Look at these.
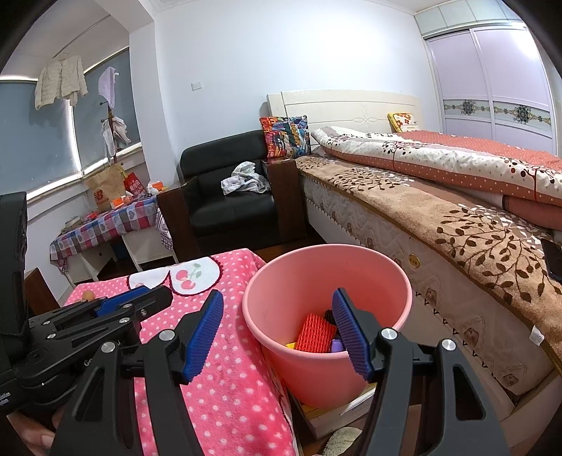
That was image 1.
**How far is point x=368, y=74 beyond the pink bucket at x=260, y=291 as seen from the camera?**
132 cm

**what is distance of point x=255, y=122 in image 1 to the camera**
172 cm

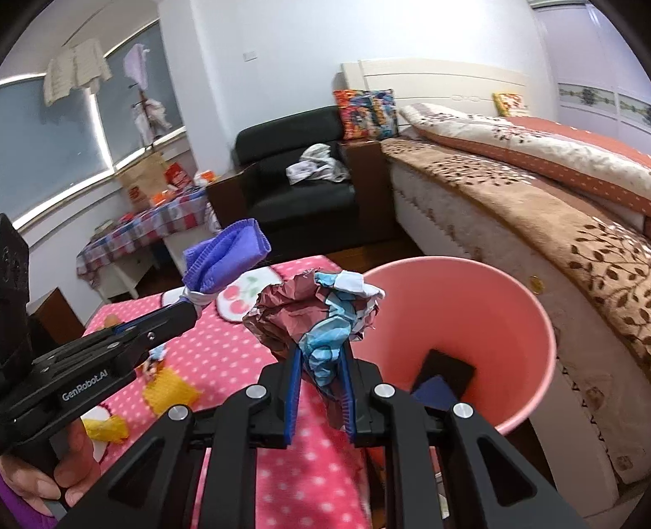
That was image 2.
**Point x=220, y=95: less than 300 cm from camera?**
yep

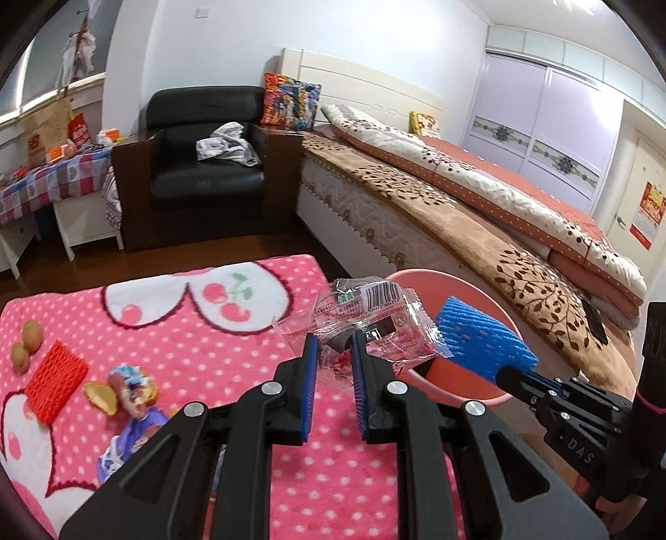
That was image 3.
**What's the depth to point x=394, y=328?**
14 cm

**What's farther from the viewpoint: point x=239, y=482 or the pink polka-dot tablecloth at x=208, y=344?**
the pink polka-dot tablecloth at x=208, y=344

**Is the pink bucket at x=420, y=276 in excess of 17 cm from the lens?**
yep

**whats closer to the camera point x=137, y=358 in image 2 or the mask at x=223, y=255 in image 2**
point x=137, y=358 in image 2

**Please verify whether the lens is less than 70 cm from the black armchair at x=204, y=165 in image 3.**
nope

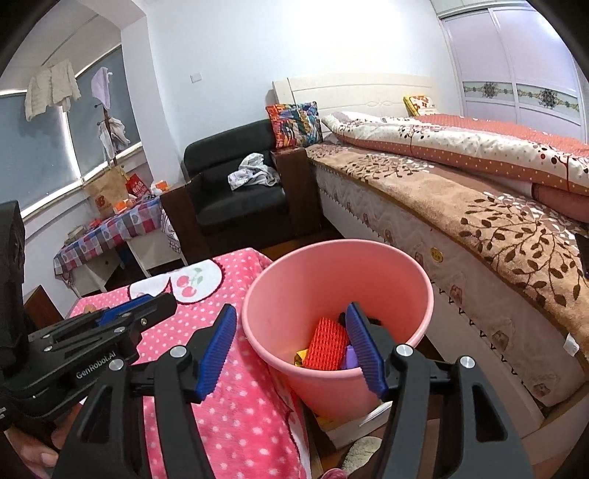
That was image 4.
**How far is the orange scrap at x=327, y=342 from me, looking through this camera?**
35 cm

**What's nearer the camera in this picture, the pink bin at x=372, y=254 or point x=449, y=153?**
the pink bin at x=372, y=254

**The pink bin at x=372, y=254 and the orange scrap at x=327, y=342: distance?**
16 cm

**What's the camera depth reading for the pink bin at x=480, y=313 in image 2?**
27 cm

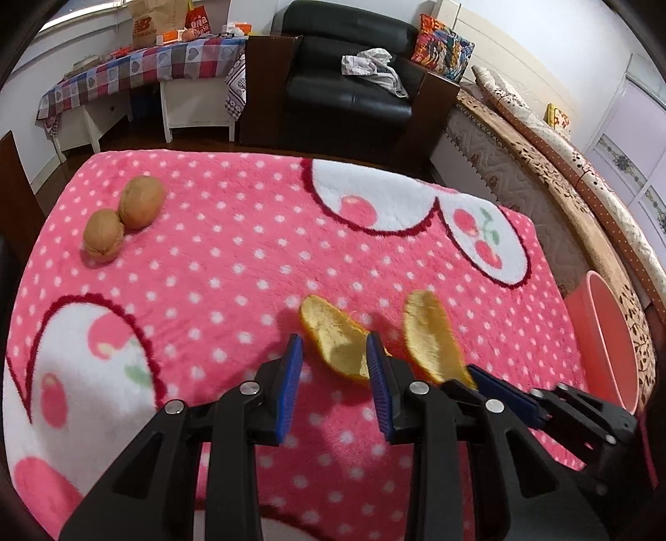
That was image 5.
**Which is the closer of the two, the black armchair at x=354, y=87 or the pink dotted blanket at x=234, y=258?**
the pink dotted blanket

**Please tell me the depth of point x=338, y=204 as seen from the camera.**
19 cm

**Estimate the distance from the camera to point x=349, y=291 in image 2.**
12 cm

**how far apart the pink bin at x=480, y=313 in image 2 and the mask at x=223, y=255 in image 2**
28 cm

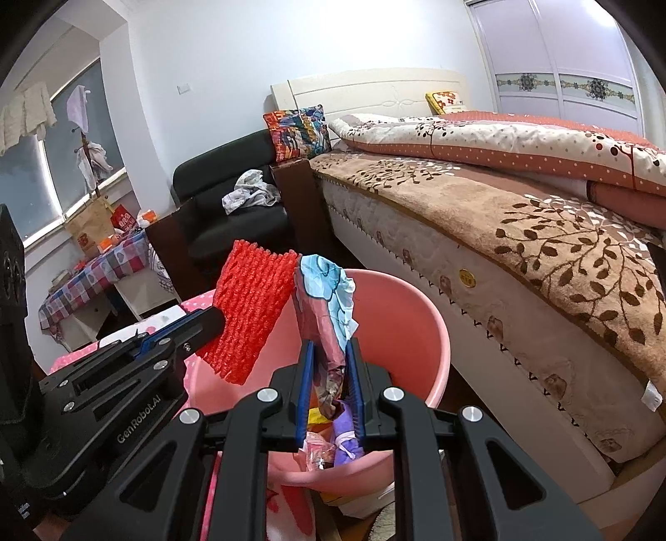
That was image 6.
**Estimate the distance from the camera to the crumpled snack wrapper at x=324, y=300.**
13 cm

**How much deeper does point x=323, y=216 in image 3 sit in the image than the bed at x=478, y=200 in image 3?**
40 cm

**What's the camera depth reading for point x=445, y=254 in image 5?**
19 cm

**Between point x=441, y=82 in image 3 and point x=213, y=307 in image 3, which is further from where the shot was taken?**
point x=441, y=82 in image 3

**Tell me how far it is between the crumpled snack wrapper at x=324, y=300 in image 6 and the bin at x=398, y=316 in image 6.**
15 cm

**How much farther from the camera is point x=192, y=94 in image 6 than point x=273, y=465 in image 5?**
116 cm

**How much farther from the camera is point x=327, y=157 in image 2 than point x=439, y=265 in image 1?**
99 cm

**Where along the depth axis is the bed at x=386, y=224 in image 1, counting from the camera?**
57 cm

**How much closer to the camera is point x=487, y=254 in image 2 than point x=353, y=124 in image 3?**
68 cm

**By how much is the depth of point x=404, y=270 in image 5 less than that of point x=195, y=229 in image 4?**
108 cm

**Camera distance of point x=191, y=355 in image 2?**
28 cm

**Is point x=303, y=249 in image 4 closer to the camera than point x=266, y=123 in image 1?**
yep

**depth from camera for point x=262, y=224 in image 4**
131 cm

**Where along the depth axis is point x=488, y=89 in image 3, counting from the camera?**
199 cm

